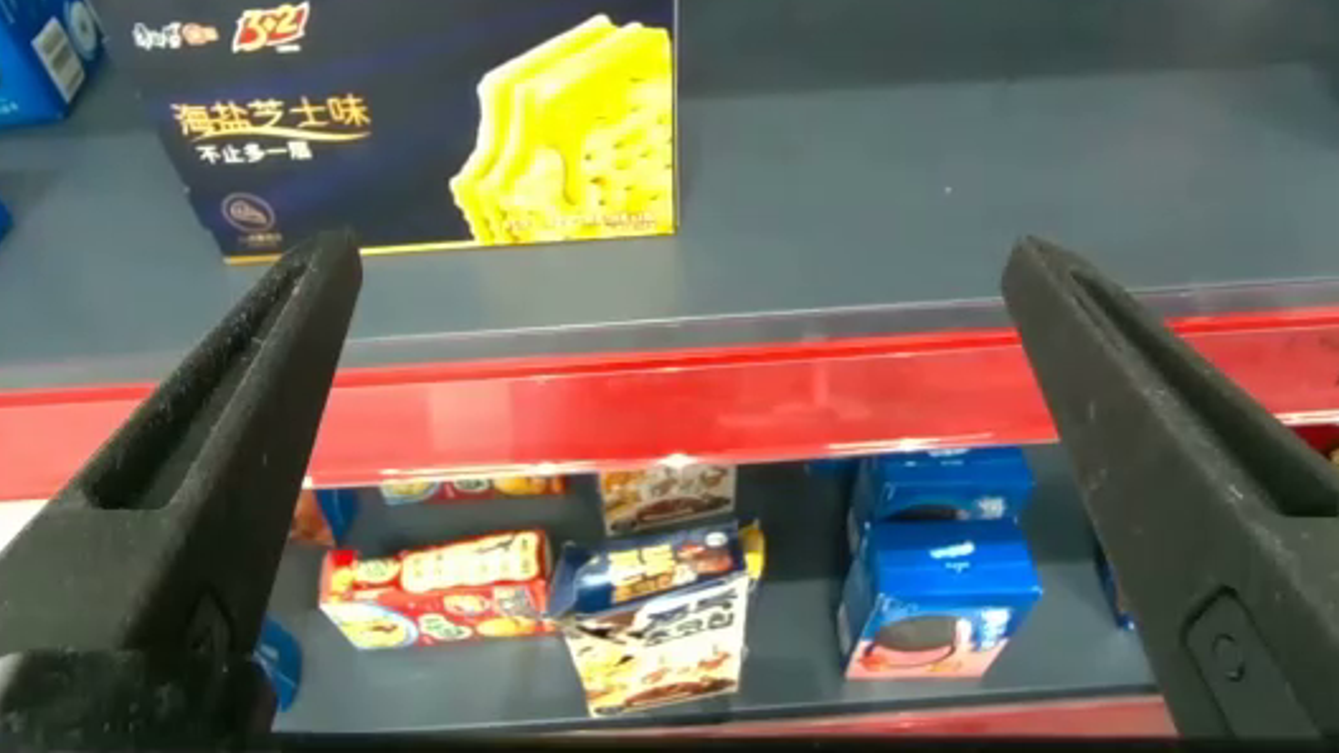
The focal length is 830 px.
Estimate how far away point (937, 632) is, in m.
0.520
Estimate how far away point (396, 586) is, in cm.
55.2
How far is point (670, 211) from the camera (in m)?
0.283
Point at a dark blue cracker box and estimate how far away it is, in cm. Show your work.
Pixel: (414, 82)
Edge pixels: (139, 96), (671, 63)
Size in pixels = sqrt((671 - 139)^2 + (96 - 63)^2) = 533 px
Real size ≈ 15.7 cm
Distance = focal length * real size / size in pixels = 830 * 15.7 / 533 = 24.4 cm
